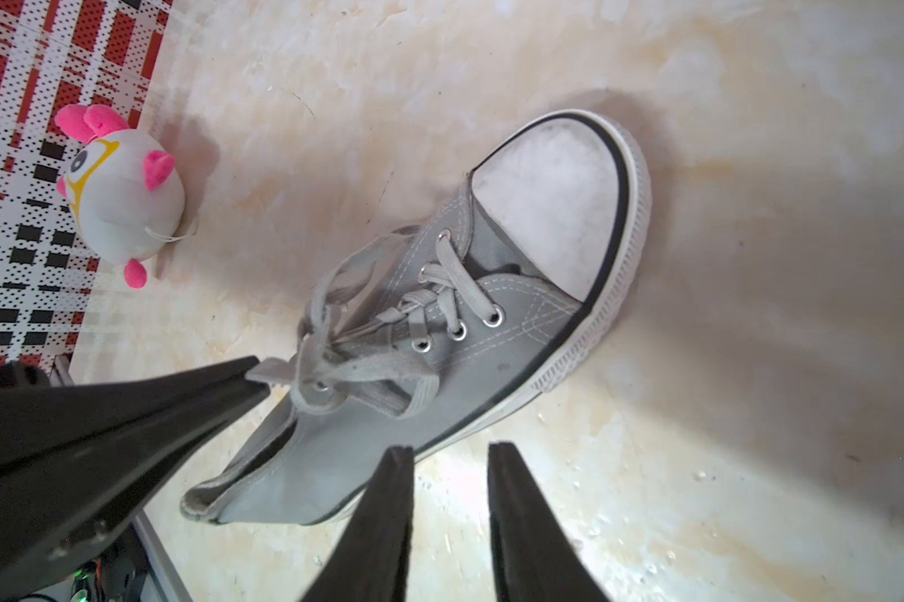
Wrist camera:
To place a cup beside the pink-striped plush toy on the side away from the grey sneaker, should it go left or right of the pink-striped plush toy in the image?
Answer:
left
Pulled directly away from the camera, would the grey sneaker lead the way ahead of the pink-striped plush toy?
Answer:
no
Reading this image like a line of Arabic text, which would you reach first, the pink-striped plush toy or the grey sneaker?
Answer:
the grey sneaker
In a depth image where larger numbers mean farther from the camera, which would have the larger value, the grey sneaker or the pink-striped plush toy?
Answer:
the pink-striped plush toy
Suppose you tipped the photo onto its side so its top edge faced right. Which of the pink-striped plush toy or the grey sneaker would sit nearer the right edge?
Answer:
the pink-striped plush toy
